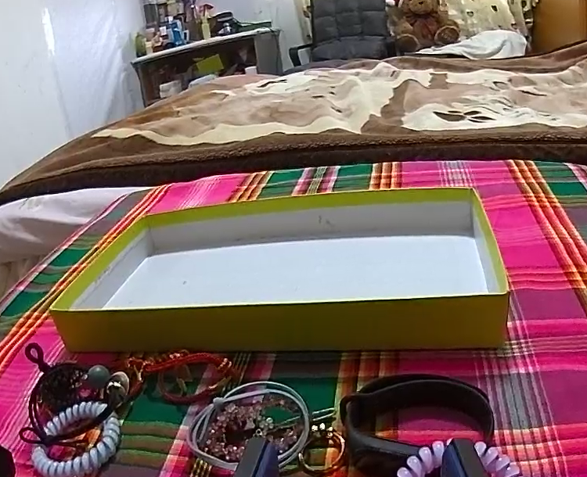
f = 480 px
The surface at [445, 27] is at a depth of 2.32 meters.
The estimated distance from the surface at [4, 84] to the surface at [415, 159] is 1.70 meters.
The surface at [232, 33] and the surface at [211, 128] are 1.82 meters apart.
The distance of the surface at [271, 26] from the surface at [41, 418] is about 2.80 meters.
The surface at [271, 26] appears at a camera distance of 2.67 meters.
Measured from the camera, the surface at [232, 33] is 2.58 meters away.
